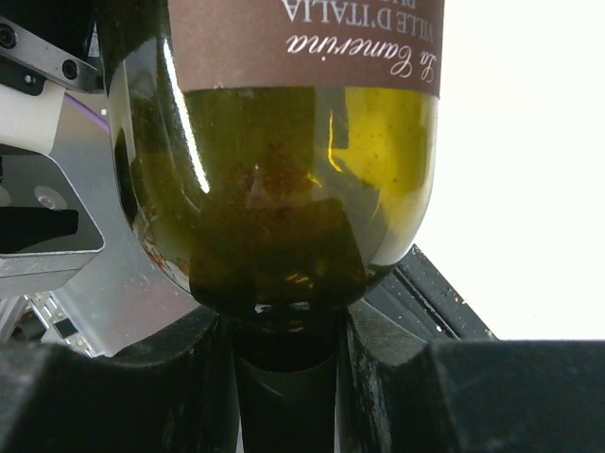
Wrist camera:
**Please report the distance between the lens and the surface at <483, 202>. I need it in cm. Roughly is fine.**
The camera is 30 centimetres from the surface at <483, 202>.

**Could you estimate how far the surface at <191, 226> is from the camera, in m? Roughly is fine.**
It's about 0.07 metres away.

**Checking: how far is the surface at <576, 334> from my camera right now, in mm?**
I'd estimate 296 millimetres.

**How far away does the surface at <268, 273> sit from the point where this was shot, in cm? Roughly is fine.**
Depth: 8 centimetres.

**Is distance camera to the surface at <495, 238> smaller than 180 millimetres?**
No

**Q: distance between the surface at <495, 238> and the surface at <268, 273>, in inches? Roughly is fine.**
Approximately 11 inches.

